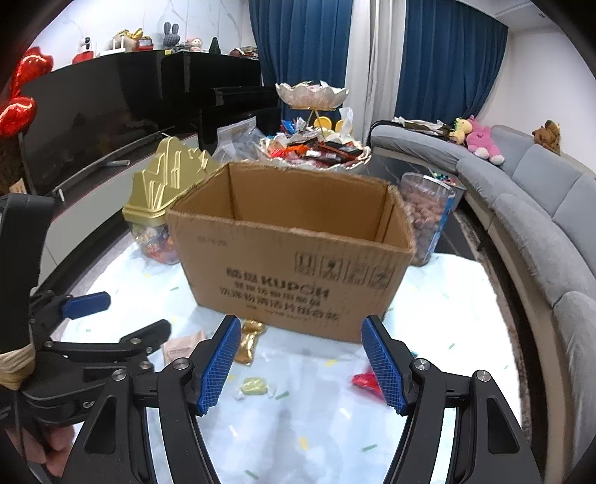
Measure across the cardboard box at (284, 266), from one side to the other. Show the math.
Actual size ≈ 20.3 cm
Opposite edges: (276, 326), (299, 169)
Size in pixels = √((299 - 276)² + (326 - 169)²) = 159 px
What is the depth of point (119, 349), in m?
0.093
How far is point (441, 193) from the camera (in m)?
0.342
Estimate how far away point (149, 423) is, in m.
0.162
